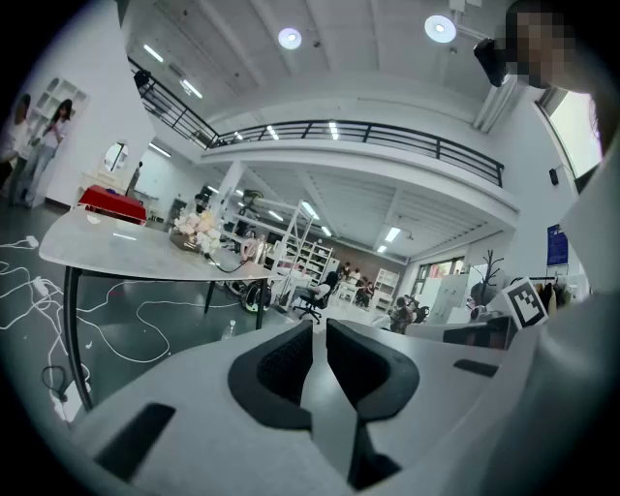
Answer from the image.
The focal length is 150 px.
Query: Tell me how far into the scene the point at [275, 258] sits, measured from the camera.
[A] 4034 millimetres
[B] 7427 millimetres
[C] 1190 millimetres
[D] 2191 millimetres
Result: [D]
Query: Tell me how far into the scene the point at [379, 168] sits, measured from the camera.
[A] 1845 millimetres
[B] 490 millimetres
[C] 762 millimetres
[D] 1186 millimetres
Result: [A]
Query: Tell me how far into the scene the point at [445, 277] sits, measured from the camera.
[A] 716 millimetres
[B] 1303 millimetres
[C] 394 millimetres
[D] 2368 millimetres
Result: [D]
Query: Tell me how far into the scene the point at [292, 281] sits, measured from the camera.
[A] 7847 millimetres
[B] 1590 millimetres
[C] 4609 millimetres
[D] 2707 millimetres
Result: [D]
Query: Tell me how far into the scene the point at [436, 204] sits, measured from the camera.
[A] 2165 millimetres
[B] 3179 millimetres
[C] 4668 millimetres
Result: [A]
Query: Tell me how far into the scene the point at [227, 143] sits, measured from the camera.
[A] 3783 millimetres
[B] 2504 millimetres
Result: [A]
